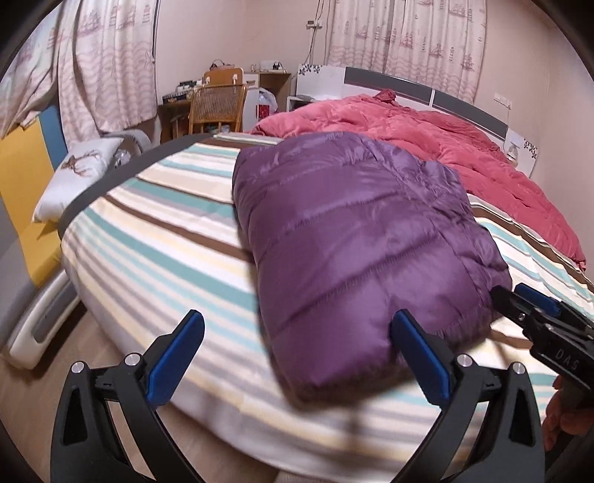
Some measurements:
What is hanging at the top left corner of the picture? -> A patterned curtain
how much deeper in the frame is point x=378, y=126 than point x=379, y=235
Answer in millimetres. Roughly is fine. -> Around 638 mm
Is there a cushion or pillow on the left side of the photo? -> Yes, a white cushion is on the left side.
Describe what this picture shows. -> A gripper with blue pads reaches toward a puffy purple item on a striped bed, with a bunched-up red cover, curtains and a chair in the bedroom behind it.
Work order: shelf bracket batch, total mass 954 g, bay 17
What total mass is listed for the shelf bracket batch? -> 954 g
